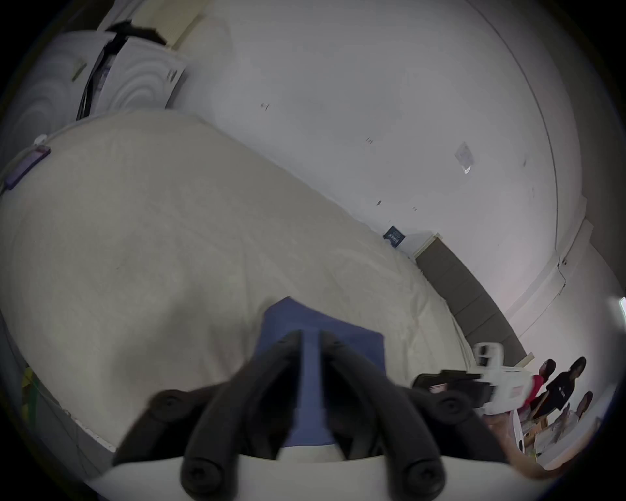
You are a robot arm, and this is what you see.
- How far is point [415, 103] from me, looking through this camera? I need it in millimeters. Roughly is fine.
- 815 mm
- Is point [283, 354] further away from the camera than point [447, 133]? Answer yes or no.
- no
- Which has more distance from the camera: point [202, 237] or point [464, 208]?
- point [464, 208]
- what's the real distance point [447, 133] to point [202, 237]
I need it in millimeters. Roughly is fine.
- 1535 mm
- Estimate how far from the lens point [325, 176] is. I need it in millimeters. Roughly is fine.
- 1129 mm
- Give me the range from the camera to point [402, 188]. I need it in millimeters. Roughly is fine.
- 1180 mm
- Length of the straight line joining point [415, 103] and point [464, 208]? I need it in millimeters. Roughly is fine.
- 1004 mm
- distance from point [325, 176] to point [283, 354]? I need it in millimeters. Roughly is fine.
- 1180 mm
